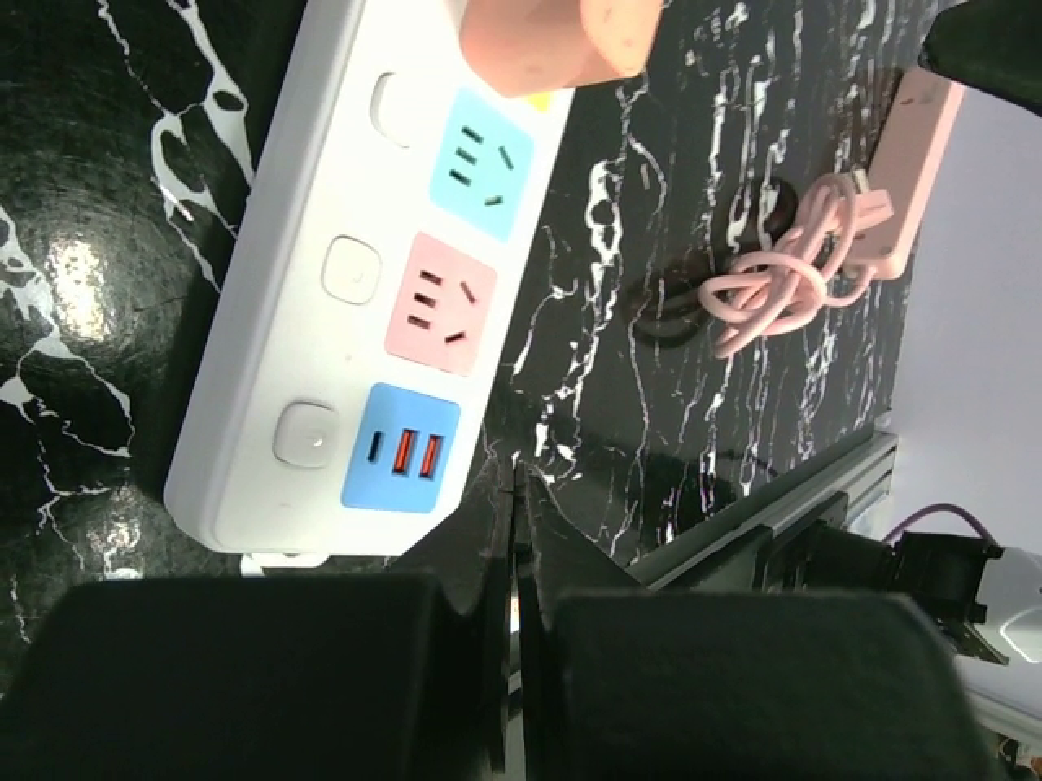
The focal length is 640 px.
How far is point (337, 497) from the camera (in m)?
0.164
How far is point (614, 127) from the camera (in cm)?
26.7
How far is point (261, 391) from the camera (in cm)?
14.4
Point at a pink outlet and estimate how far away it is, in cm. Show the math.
Pixel: (443, 301)
Endpoints: (426, 363), (459, 253)
Apparent span = √((459 − 426)² + (363 − 253)²) = 115 px
Physical span ≈ 3.3 cm
Depth = focal length × physical span / apparent span = 640 × 3.3 / 115 = 18.4 cm
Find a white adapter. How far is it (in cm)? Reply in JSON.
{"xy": [331, 430], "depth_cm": 15.9}
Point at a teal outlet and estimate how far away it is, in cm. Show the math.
Pixel: (485, 153)
Endpoints: (467, 220), (499, 112)
Apparent span = √((499 − 467)² + (220 − 112)²) = 113 px
Physical span ≈ 3.3 cm
Depth = focal length × physical span / apparent span = 640 × 3.3 / 113 = 18.7 cm
